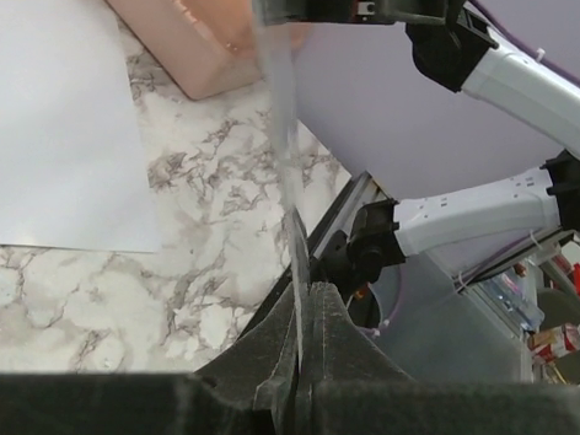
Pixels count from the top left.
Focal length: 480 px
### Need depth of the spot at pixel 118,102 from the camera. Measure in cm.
64.0

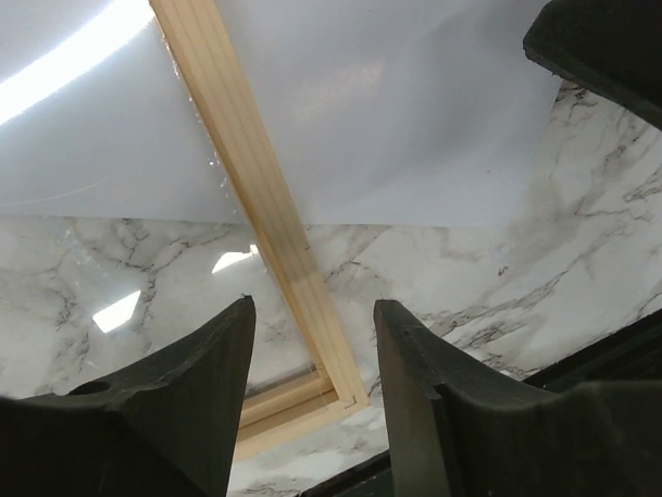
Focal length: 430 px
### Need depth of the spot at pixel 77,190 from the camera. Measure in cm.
16.0

